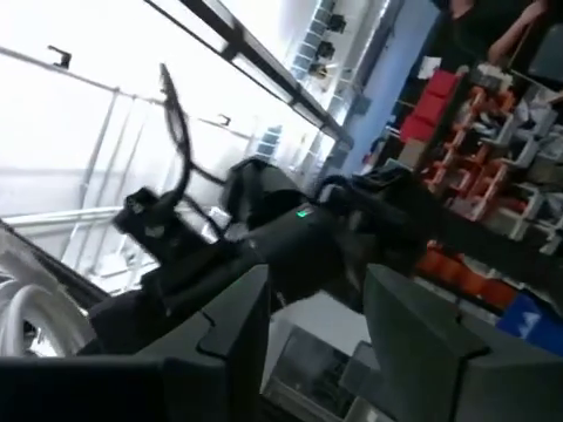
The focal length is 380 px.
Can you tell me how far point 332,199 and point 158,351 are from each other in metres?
0.241

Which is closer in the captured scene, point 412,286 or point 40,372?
point 40,372

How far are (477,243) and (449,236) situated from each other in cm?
3.4

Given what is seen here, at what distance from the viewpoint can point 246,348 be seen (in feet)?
0.230

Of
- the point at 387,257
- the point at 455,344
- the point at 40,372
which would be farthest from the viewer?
the point at 387,257

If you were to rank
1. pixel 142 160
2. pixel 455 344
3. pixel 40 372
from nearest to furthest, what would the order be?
1. pixel 40 372
2. pixel 455 344
3. pixel 142 160

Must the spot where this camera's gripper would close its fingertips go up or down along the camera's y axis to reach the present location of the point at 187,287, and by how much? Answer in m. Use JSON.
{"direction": "down", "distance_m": 0.025}

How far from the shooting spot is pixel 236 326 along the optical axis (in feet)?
0.222

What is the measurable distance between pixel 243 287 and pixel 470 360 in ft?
0.159

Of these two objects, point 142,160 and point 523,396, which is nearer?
point 523,396

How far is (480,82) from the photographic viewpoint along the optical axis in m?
2.515

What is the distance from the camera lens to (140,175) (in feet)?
9.758

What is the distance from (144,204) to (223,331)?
184 millimetres

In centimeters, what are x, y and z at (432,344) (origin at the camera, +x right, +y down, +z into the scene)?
(2.7, 2.4, 6.7)

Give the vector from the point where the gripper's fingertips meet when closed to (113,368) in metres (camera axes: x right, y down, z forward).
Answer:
(-0.025, -0.005, -0.075)

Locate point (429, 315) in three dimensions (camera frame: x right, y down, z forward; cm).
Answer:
(2.8, 2.0, 7.2)

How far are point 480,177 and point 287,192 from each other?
2700 mm

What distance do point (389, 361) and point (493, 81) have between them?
292.3 centimetres

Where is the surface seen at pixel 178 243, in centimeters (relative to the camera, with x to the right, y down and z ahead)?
(-6.3, 2.0, 23.2)

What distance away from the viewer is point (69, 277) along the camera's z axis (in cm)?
64.6

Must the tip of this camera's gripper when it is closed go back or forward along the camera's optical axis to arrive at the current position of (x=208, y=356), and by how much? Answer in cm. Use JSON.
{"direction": "back", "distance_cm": 5.2}

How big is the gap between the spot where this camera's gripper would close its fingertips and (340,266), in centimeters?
14.0

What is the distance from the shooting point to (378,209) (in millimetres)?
279

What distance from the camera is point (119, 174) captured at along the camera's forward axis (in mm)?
2801

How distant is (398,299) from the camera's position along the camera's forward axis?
81mm

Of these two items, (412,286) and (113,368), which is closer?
(113,368)

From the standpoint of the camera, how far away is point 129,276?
307.8 cm
